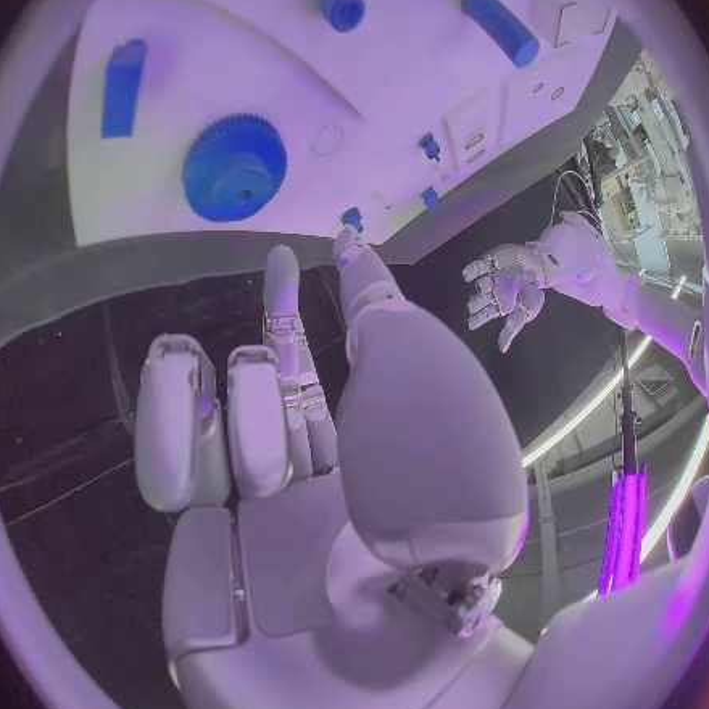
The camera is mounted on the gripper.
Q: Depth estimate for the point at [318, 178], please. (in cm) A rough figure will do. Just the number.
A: 15
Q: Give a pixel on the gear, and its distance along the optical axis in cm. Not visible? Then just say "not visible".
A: [236, 166], 8cm
